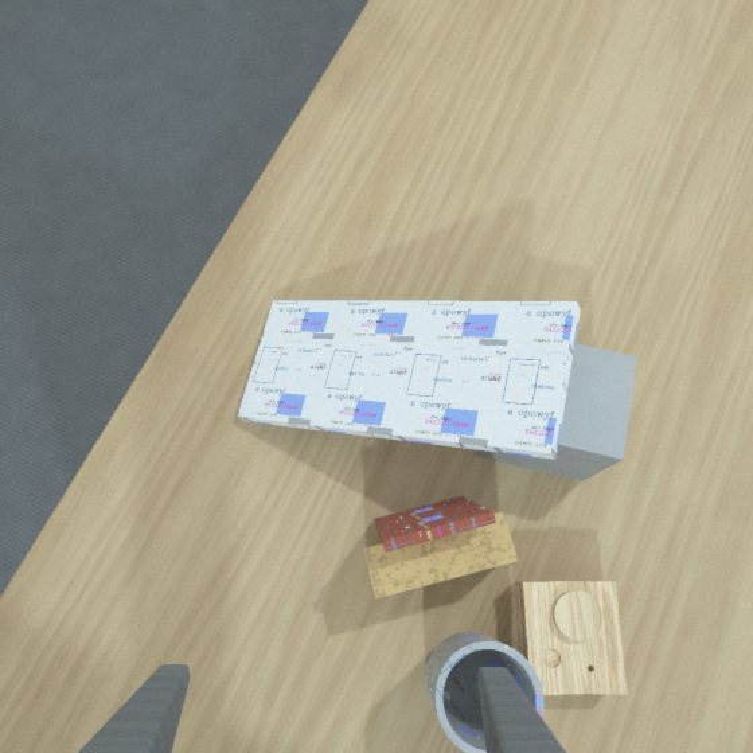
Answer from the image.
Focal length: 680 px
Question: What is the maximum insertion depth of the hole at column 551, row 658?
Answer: about 0.4 cm

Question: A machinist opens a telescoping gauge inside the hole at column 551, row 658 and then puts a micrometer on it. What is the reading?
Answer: about 1.3 cm

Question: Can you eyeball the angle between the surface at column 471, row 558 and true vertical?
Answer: about 90 deg

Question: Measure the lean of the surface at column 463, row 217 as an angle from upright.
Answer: about 90 deg

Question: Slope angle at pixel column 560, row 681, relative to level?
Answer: about 0 deg

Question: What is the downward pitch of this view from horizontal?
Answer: about 73 deg

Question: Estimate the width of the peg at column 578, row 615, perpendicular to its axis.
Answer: about 3.3 cm

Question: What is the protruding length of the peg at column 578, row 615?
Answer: about 0.8 cm

